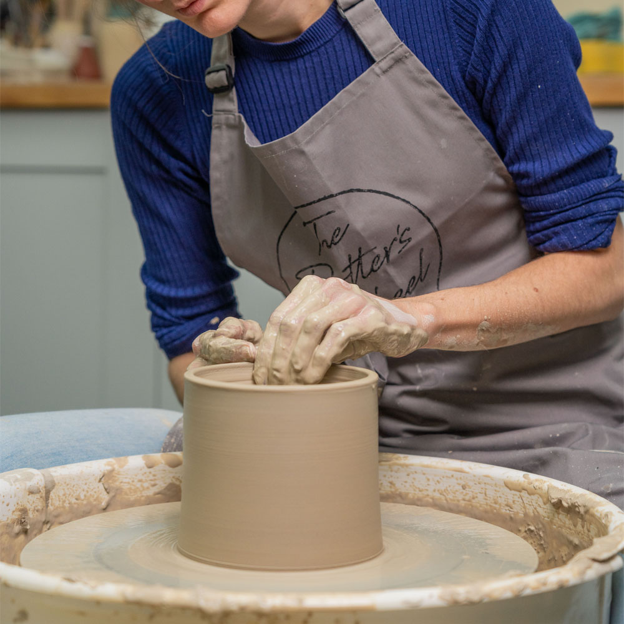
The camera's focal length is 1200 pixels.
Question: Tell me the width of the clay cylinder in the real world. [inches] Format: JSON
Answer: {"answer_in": 4.8}

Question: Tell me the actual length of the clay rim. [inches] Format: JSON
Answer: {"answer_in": 4.6}

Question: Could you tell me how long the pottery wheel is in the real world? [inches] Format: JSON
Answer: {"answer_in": 12.7}

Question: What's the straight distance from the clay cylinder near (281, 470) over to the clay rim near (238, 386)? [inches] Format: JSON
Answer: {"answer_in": 2.2}

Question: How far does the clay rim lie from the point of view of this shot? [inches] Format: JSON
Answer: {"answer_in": 28.2}

